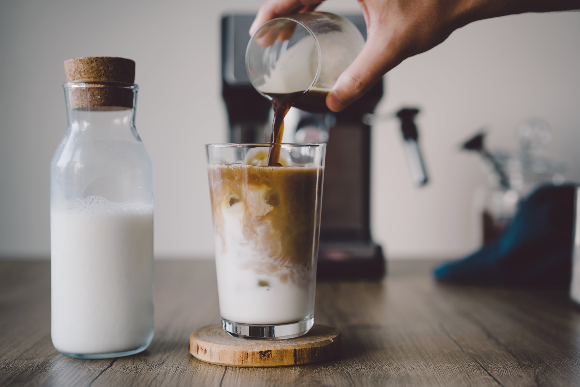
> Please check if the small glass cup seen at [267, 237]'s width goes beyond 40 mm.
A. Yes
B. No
A
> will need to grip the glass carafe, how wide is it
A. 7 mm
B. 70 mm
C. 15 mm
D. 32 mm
B
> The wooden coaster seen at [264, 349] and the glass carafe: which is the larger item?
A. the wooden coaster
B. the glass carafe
B
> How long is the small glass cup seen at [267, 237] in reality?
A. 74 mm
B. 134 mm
B
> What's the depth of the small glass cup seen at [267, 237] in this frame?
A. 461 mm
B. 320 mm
A
